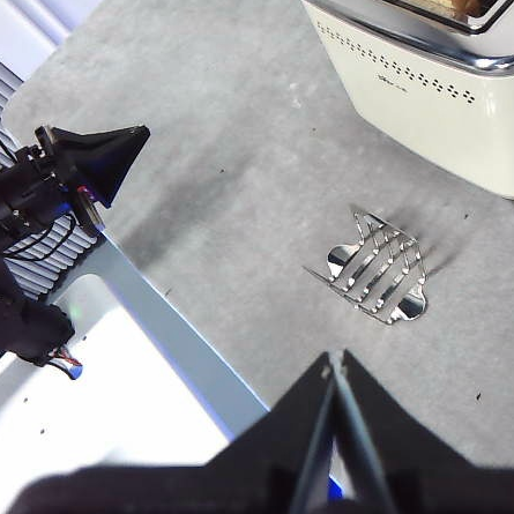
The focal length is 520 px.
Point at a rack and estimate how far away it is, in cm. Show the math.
Pixel: (379, 272)
Edge pixels: (355, 304), (405, 233)
Size in the image = √((405 - 355)² + (304 - 233)²) = 87 px
Real size ≈ 8.3 cm
Distance from the camera = focal length · real size / size in the image = 520 · 8.3 / 87 = 49.6 cm
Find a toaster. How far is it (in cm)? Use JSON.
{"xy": [477, 92], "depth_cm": 34.5}
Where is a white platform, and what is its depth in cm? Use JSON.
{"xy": [69, 386], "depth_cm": 56.4}
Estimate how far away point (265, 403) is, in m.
0.479
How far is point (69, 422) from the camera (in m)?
0.546
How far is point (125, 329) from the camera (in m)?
0.571
